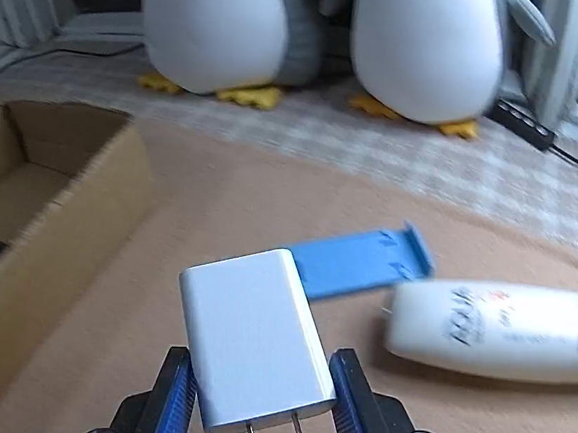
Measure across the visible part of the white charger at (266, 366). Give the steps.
Real size ≈ 3.4 cm
Edge pixels: (196, 381), (324, 355)
Size in pixels = √((324 − 196)² + (381 − 355)²) = 131 px
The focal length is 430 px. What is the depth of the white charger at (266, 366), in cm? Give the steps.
Depth = focal length × real size ÷ size in pixels = 430 × 3.4 ÷ 131 = 11.2 cm
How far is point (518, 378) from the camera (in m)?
0.168
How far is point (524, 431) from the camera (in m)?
0.159
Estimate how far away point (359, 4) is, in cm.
28.0
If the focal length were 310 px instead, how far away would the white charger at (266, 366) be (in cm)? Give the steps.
Depth = focal length × real size ÷ size in pixels = 310 × 3.4 ÷ 131 = 8.0 cm
